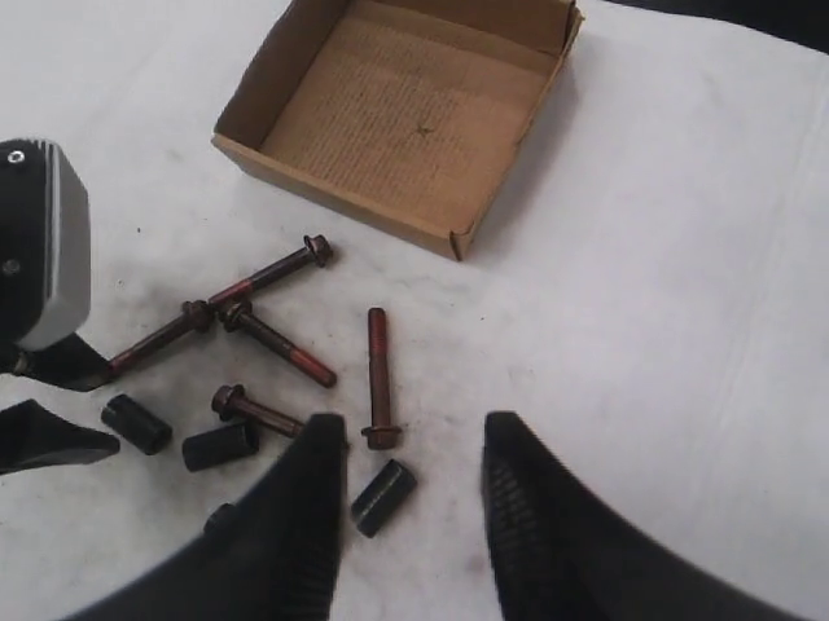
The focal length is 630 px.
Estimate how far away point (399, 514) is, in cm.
31.4
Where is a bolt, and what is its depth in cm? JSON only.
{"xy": [377, 377], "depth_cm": 32.8}
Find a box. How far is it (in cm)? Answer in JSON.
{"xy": [338, 194], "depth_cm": 33.3}
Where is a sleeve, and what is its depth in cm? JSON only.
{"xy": [382, 498], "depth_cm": 30.5}
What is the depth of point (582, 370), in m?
0.322
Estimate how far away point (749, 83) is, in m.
0.356
